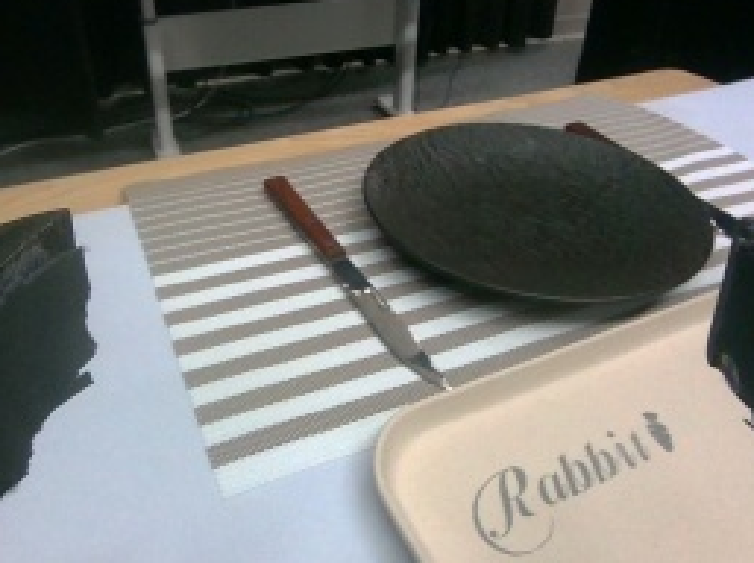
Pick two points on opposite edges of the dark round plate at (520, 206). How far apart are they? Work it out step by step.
Actual span ≈ 20.1 cm
Edges: (366, 191), (712, 234)
Span in the image = √((712 - 366)² + (234 - 191)²) = 349 px
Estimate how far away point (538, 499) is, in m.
0.24
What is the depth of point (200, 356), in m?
0.31
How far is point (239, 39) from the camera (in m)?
1.76
